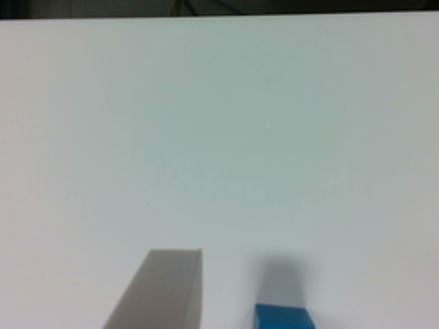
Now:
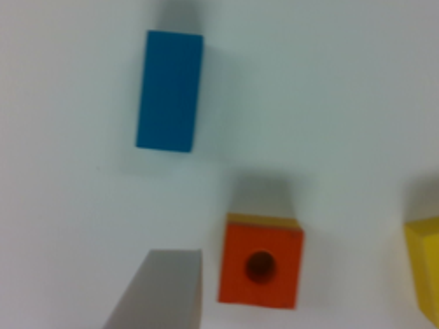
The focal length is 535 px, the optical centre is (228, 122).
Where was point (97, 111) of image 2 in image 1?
out of view
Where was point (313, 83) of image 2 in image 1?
out of view
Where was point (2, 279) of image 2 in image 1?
out of view
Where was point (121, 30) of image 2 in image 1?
[226, 296]
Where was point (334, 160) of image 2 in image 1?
out of view
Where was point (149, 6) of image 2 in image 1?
[253, 272]
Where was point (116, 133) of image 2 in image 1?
out of view
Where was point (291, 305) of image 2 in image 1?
out of view
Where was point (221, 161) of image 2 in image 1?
out of view
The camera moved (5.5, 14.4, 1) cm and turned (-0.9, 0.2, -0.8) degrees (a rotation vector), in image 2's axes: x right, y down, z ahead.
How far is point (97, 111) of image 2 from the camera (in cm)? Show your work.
In image 1: out of view, so can't triangulate
Estimated depth ≈ 29.7 cm
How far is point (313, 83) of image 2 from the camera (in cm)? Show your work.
In image 1: out of view, so can't triangulate
Estimated depth ≈ 29.8 cm
